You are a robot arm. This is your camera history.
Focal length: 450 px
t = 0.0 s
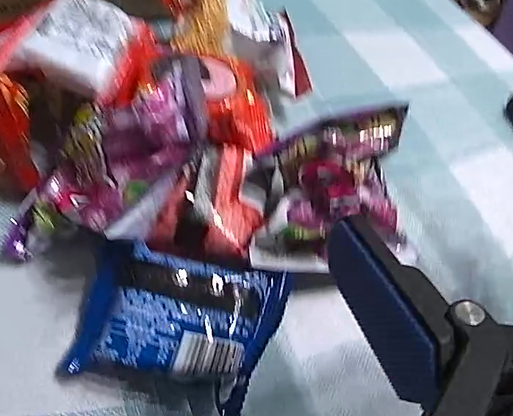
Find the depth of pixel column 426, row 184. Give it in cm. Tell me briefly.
About 27 cm from the camera.
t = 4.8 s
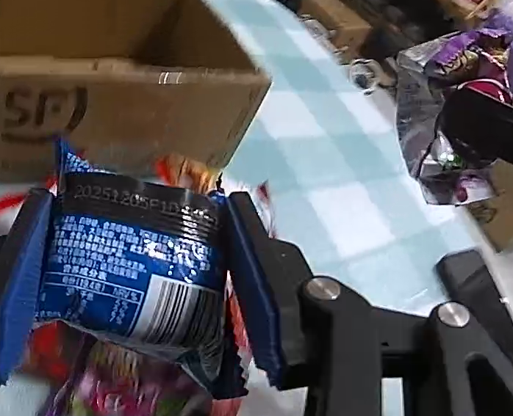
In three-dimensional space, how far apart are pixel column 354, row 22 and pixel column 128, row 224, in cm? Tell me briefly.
174 cm
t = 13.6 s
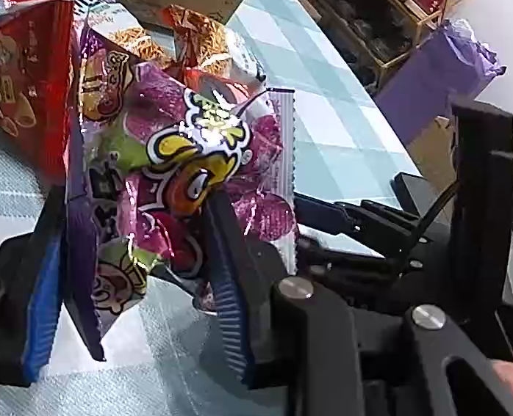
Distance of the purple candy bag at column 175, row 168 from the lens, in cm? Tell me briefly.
Roughly 10 cm from the viewpoint.
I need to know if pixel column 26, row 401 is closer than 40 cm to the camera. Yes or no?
Yes.
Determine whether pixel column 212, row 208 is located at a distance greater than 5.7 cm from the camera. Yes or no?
Yes.
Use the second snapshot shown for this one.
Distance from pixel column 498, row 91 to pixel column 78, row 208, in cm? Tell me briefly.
Roughly 15 cm.
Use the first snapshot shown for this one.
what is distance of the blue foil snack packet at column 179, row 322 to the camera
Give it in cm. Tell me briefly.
Around 16 cm.
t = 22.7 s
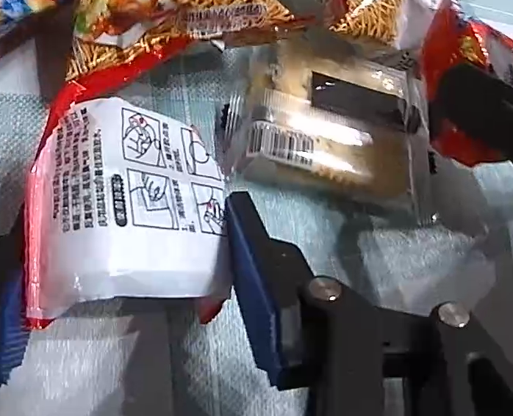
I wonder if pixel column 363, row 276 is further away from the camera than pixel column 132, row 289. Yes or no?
Yes.
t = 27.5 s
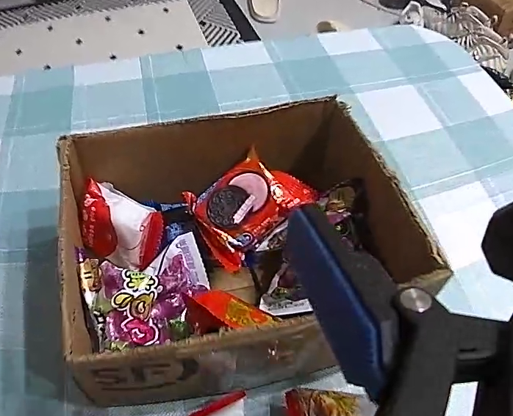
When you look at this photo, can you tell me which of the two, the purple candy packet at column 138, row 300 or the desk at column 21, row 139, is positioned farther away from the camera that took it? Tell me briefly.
It's the desk.
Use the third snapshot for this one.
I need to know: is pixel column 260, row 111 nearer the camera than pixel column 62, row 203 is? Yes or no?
No.
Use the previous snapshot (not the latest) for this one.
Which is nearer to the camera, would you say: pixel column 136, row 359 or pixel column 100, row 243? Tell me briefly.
Pixel column 100, row 243 is the nearer one.
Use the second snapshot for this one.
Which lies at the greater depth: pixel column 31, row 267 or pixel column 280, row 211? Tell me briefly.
It would be pixel column 280, row 211.
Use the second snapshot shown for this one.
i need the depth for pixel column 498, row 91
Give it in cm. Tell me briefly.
It's about 16 cm away.
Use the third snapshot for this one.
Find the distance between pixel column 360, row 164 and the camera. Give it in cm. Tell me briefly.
Roughly 47 cm.
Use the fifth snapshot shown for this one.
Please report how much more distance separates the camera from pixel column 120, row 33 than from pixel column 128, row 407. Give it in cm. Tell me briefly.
Pixel column 120, row 33 is 102 cm farther back.
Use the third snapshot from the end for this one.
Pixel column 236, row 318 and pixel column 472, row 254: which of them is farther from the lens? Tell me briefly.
Pixel column 472, row 254 lies farther out.
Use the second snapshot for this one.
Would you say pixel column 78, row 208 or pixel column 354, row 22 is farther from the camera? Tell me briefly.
My answer is pixel column 354, row 22.
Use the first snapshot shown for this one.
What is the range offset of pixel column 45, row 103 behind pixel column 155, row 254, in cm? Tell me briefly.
About 3 cm.
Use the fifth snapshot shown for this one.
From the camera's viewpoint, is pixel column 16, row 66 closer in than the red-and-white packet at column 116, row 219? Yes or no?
No.
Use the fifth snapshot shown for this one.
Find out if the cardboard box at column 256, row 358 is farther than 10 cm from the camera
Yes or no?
Yes.
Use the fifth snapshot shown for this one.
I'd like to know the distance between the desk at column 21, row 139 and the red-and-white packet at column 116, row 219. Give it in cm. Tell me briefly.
Somewhere around 19 cm.
